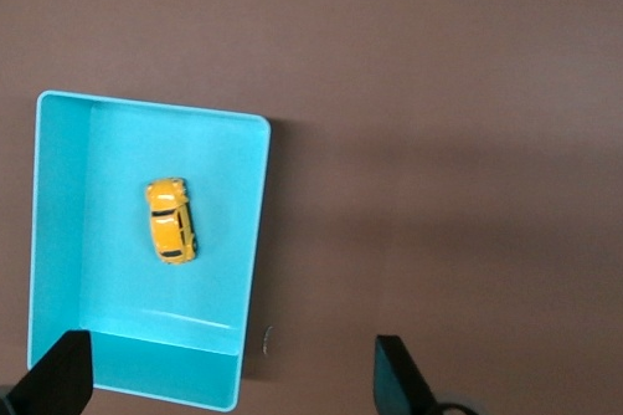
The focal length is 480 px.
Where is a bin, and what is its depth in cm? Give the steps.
Pixel: (60, 249)
Endpoints: (33, 238), (253, 264)
Apparent span = √((253 - 33)² + (264 - 238)²) = 222 px
True span ≈ 25.8 cm
Distance from the camera = focal length · true span / apparent span = 480 · 25.8 / 222 = 55.8 cm
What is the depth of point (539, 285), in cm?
56.7
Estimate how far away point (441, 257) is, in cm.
57.4
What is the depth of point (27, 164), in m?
0.61
